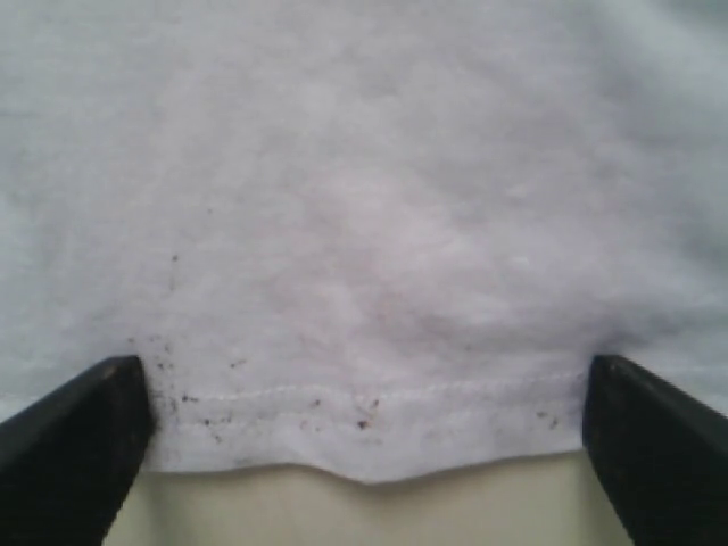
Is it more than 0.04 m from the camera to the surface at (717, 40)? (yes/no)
Yes
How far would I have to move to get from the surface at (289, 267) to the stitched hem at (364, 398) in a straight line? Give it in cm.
Roughly 3.4 cm
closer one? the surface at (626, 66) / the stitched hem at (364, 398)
The surface at (626, 66)
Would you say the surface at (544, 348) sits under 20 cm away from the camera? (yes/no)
Yes
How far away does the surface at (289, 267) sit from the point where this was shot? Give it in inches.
Roughly 4.5 in
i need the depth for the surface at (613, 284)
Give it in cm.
Roughly 11.5 cm
